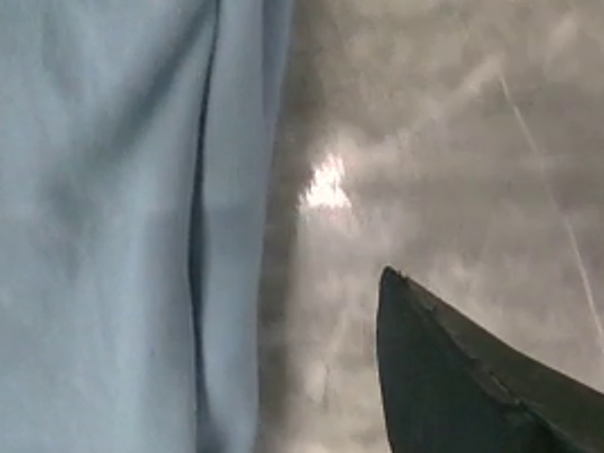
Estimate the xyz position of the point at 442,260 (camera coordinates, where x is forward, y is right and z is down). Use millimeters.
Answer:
(191, 29, 7)

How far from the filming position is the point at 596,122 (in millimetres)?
174

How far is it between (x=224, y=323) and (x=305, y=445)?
0.046 m

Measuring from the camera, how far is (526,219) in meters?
0.184

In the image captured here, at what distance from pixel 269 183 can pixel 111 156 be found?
0.039 metres

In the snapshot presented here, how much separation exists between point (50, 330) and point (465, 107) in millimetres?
101

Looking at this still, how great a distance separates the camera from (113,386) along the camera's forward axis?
193 millimetres

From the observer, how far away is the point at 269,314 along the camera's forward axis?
0.206 meters

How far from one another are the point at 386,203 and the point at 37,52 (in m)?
0.078

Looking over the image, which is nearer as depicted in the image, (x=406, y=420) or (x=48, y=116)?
(x=406, y=420)

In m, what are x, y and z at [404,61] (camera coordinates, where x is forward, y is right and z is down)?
(0.178, 0.020, -0.033)

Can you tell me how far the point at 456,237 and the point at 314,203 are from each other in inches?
1.19

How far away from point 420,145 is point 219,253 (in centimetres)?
4.6

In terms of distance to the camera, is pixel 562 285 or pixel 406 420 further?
pixel 562 285

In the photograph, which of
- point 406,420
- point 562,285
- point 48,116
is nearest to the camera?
point 406,420

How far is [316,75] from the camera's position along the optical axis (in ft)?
0.601

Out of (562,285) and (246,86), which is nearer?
(246,86)

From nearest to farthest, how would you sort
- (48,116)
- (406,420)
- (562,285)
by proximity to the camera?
(406,420) → (48,116) → (562,285)

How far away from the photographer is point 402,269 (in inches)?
7.63

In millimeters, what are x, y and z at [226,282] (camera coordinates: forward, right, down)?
(185, -16, 12)

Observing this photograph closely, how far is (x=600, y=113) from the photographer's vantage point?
0.173 m

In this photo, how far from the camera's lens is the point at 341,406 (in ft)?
0.688

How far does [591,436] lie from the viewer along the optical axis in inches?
3.35
